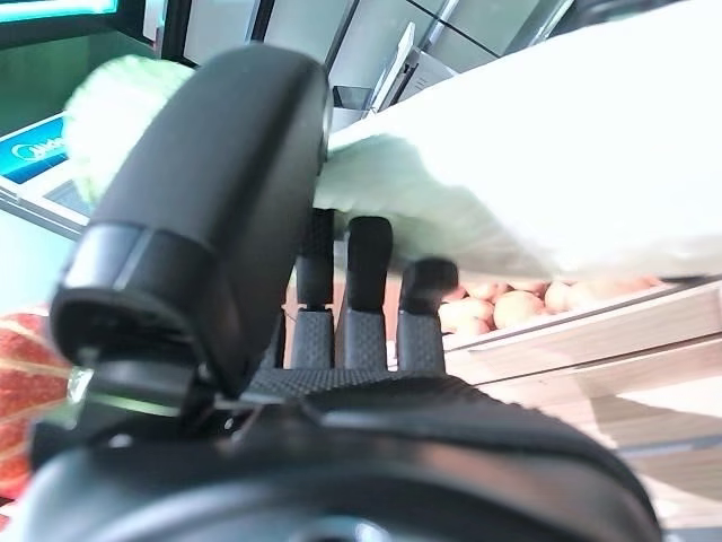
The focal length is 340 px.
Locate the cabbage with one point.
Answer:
(543,169)

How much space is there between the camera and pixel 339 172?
11.9 centimetres

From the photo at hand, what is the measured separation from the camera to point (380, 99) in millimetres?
1529

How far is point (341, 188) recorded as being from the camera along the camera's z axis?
4.76 inches

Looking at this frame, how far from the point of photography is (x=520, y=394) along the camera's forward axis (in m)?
0.43

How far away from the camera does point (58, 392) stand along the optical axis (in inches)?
14.54

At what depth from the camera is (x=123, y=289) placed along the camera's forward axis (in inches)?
1.77

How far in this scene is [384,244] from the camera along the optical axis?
0.13m

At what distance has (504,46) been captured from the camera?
5.745ft
